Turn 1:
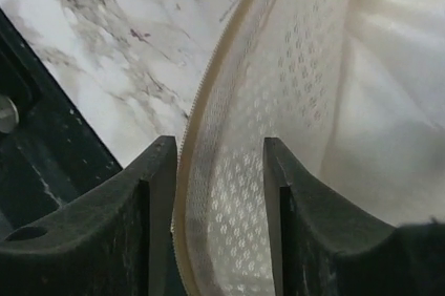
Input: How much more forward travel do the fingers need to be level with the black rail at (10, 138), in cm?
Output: approximately 10.9 centimetres
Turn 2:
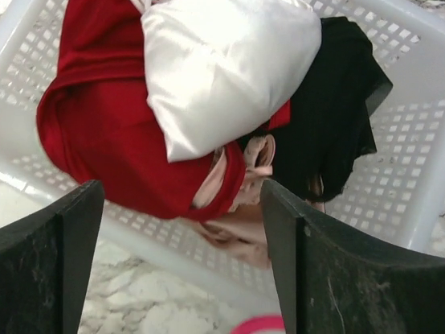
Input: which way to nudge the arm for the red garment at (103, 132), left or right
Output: left
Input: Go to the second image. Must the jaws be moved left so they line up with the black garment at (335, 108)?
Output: no
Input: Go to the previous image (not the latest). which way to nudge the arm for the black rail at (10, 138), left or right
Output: left
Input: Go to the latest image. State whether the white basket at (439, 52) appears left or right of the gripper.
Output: right
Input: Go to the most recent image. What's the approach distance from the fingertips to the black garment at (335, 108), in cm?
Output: approximately 9.7 centimetres
